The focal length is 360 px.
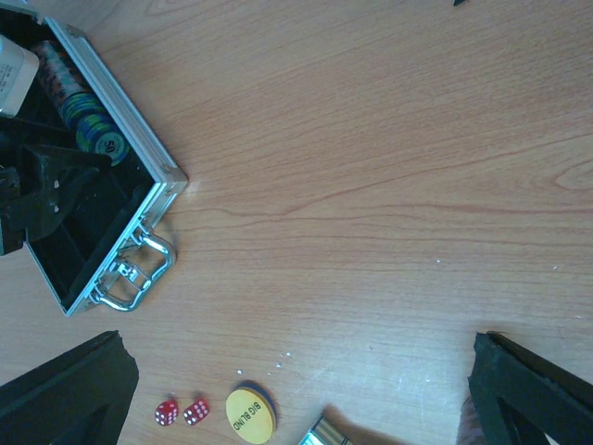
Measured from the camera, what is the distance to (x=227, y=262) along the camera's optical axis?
300mm

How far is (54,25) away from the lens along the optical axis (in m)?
0.33

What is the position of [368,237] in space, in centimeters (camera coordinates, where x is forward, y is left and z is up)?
(23.9, -4.7, -1.0)

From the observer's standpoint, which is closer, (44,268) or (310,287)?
(310,287)

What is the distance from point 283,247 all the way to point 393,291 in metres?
0.09

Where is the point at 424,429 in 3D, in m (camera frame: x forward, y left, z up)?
(0.237, -0.084, -0.137)

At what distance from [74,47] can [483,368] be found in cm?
38.8

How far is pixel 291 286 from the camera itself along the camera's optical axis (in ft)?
0.90

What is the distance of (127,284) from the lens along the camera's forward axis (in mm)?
363

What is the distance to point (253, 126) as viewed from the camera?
0.891 ft

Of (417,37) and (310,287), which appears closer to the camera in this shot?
(417,37)

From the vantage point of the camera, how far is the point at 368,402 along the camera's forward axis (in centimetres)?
25.4

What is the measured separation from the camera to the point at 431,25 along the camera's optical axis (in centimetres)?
20.5

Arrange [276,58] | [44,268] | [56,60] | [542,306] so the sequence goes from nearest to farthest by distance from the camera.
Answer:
[542,306] → [276,58] → [56,60] → [44,268]

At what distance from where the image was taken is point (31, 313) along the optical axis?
1.554 ft

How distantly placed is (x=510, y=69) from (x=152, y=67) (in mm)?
275

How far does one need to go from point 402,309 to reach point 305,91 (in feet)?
0.52

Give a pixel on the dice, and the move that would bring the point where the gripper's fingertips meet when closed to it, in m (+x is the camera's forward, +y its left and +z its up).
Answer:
(197, 412), offset (0.230, 0.091, -0.138)
